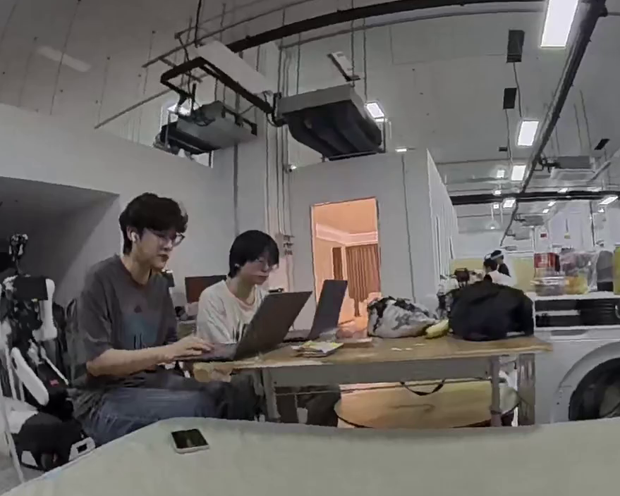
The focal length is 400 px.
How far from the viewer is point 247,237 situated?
1.764 metres

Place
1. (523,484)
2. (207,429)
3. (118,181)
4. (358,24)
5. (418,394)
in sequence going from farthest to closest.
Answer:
(358,24)
(118,181)
(418,394)
(207,429)
(523,484)

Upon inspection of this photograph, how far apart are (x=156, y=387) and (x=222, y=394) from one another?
0.230 m

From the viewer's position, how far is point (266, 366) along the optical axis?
102.6cm

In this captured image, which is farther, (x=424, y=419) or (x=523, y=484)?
(x=424, y=419)

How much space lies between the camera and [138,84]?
574.2cm

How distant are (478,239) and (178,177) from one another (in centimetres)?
563.3

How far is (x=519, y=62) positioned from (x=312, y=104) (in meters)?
4.118

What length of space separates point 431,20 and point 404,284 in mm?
4291

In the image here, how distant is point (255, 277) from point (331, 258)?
5.202 meters

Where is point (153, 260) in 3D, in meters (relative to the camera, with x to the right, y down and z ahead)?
(-0.553, 0.022, 1.383)

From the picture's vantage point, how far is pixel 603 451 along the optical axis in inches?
20.40

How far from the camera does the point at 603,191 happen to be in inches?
256.63

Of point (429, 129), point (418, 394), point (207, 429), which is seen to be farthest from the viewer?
point (429, 129)

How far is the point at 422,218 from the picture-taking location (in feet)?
20.029

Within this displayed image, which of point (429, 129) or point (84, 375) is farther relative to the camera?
point (429, 129)

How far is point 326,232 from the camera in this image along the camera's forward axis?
6.915m

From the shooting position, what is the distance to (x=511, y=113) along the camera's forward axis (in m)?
7.429

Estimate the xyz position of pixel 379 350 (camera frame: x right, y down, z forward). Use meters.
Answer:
(0.182, 0.274, 1.041)

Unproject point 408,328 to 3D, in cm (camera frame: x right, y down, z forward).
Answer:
(30.5, 25.1, 121.3)

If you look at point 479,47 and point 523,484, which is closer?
point 523,484

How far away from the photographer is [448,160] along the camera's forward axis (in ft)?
25.807

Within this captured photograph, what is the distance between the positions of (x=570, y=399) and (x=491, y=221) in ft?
23.654
